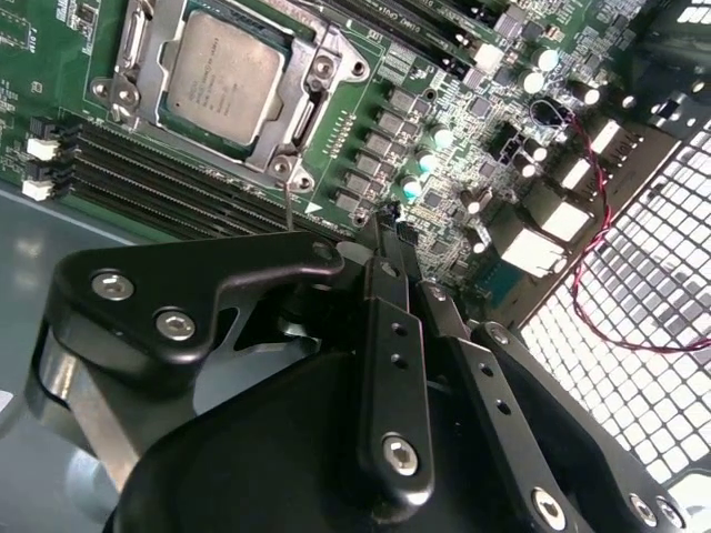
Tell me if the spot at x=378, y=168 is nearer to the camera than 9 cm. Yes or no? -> no
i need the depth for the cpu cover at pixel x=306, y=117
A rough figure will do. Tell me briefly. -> 19 cm, roughly.
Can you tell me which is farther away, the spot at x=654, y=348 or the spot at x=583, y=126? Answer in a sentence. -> The farther one is the spot at x=583, y=126.
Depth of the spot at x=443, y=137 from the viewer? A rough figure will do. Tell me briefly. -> Roughly 19 cm.
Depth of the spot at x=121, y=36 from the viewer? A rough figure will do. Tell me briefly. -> Roughly 17 cm from the viewpoint.
